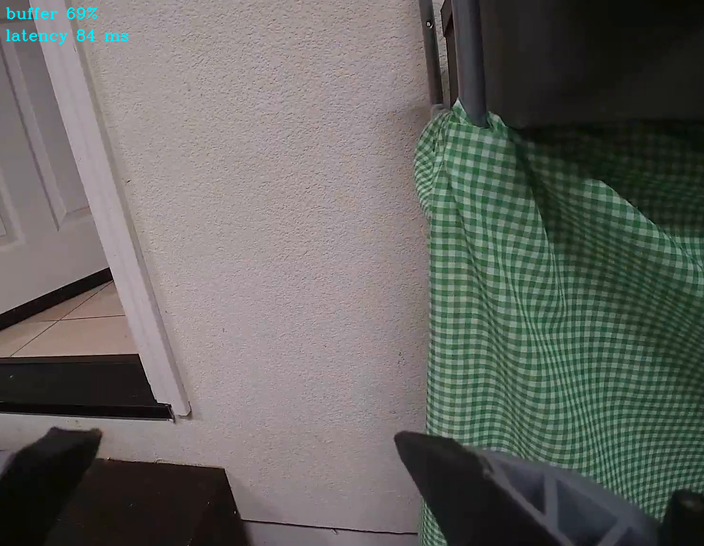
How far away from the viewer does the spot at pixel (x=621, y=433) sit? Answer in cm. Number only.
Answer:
29.5
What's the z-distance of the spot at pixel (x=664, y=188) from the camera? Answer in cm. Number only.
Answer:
23.9
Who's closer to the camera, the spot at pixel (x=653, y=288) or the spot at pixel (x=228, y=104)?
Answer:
spot at pixel (x=653, y=288)
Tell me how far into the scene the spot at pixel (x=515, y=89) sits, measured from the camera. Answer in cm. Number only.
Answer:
21.0
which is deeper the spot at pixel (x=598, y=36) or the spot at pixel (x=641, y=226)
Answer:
spot at pixel (x=641, y=226)
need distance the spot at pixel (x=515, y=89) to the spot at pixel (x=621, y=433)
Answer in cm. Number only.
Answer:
22.0
